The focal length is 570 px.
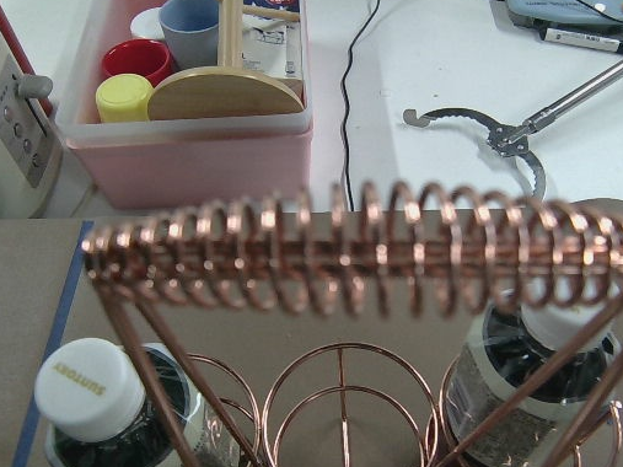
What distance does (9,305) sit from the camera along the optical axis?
1.498ft

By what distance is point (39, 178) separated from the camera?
61.8cm

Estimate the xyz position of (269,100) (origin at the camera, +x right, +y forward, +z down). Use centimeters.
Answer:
(-3.8, 53.7, -12.3)

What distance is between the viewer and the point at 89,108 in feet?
1.987

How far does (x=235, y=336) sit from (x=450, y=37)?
0.589m

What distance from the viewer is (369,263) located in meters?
0.084

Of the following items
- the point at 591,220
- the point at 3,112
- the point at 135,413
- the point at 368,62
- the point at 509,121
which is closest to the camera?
the point at 591,220

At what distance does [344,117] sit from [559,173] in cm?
26.8

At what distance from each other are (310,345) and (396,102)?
419 millimetres

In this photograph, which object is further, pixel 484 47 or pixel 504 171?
pixel 484 47

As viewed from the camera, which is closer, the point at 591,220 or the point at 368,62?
the point at 591,220

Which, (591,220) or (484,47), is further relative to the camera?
(484,47)

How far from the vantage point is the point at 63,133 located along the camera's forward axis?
0.556 metres

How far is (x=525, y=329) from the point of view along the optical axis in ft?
0.701

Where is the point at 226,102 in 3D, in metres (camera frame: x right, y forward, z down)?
(-0.078, 0.539, -0.121)

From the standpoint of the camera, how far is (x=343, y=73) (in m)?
0.780

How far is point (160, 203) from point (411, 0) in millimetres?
515

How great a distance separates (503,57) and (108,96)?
20.49 inches

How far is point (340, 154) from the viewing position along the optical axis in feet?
2.259

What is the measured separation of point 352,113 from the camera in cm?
73.0

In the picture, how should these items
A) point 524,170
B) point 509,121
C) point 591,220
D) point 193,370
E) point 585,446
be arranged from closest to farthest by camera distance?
point 591,220
point 193,370
point 585,446
point 524,170
point 509,121

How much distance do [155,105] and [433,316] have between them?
1.046 ft

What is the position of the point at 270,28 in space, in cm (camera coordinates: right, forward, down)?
(-4.5, 66.5, -23.2)
